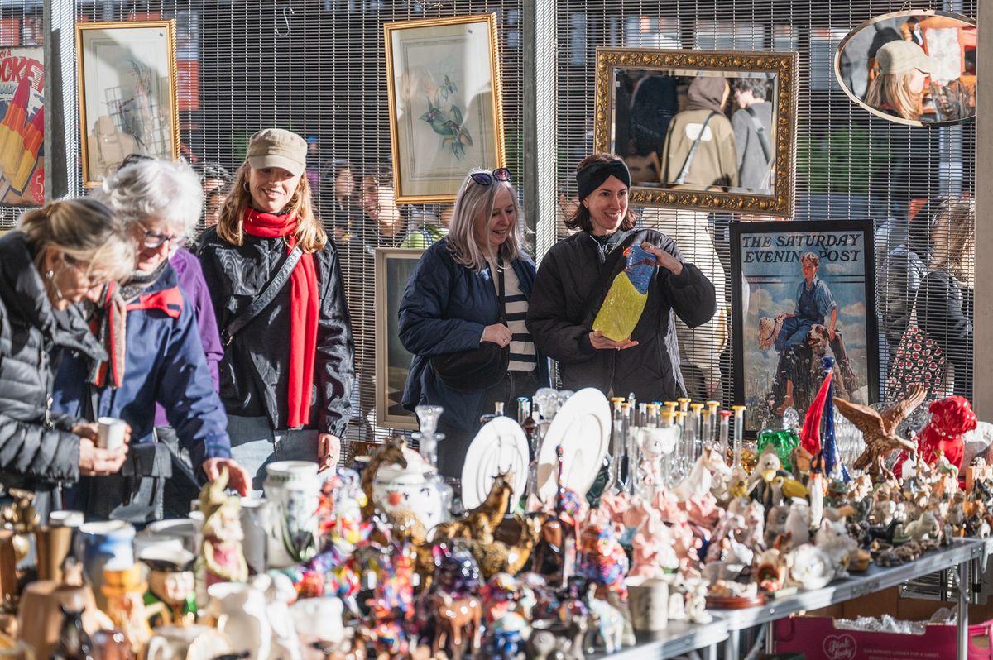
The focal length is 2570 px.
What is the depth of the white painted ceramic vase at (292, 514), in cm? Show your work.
Edges: (290, 460), (290, 565)
True size ≈ 16.7 cm
Size in the image = 565 − 460 = 105 px
Distance from the camera = focal length × true size / size in the image = 2570 × 16.7 / 105 = 408.8 cm
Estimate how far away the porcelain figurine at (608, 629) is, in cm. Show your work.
Edges: (601, 599), (609, 654)
True size ≈ 8.5 cm
Size in the image = √((609 − 601)² + (654 − 599)²) = 56 px
Distance from the camera = focal length × true size / size in the image = 2570 × 8.5 / 56 = 390.1 cm
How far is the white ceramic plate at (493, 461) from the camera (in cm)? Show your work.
Edges: (509, 417), (509, 511)
True size ≈ 18.7 cm
Size in the image = 511 − 417 = 94 px
Distance from the camera = focal length × true size / size in the image = 2570 × 18.7 / 94 = 511.3 cm
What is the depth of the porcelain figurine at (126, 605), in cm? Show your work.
Edges: (128, 565), (139, 659)
True size ≈ 12.9 cm
Size in the image = √((139 − 128)² + (659 − 565)²) = 95 px
Distance from the camera = focal length × true size / size in the image = 2570 × 12.9 / 95 = 349.0 cm
